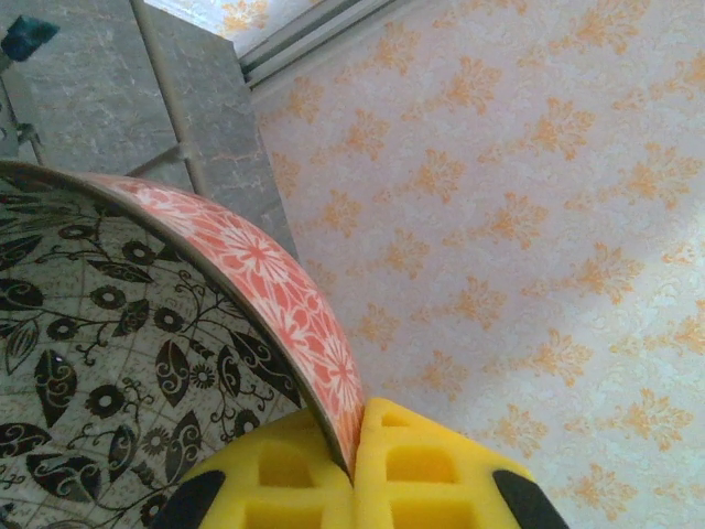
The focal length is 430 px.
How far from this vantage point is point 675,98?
1.173 feet

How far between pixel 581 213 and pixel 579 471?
0.261 metres

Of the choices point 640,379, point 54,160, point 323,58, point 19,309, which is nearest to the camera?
point 19,309

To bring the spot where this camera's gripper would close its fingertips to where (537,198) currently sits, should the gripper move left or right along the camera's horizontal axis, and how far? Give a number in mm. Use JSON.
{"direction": "right", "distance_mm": 174}

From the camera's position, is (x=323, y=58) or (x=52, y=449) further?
(x=323, y=58)

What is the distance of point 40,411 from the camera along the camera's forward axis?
4.81 inches

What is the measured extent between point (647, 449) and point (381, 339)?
0.281 meters

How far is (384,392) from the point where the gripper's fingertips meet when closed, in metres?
0.444

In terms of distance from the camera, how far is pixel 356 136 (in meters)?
0.489

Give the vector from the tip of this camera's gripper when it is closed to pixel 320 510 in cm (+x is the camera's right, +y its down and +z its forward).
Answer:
(-0.5, -0.3, -3.8)

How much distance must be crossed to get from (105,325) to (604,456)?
1.538 feet

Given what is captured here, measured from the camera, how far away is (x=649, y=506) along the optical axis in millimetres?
411

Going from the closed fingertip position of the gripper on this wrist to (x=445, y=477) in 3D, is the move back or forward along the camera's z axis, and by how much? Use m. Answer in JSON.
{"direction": "back", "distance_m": 0.023}

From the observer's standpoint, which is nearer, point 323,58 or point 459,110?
point 459,110

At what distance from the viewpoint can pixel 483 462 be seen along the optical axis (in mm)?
66

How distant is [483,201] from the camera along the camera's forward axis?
438 millimetres

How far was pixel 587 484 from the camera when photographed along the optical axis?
432 millimetres

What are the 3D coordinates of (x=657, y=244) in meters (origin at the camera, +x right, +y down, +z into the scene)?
(0.266, -0.015, 0.378)

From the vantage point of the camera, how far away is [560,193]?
40.7cm

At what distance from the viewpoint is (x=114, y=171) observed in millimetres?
304

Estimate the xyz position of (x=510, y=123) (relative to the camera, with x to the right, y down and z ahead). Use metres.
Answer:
(0.149, -0.133, 0.417)

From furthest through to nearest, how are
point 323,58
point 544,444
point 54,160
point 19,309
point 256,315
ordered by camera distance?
point 323,58
point 544,444
point 54,160
point 19,309
point 256,315

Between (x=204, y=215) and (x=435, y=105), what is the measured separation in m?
0.416

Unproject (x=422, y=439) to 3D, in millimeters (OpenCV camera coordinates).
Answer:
(11, 30, 73)

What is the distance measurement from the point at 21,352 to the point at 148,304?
0.035 m

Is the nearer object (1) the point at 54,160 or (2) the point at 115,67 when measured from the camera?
(1) the point at 54,160

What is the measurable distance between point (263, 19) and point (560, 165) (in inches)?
13.32
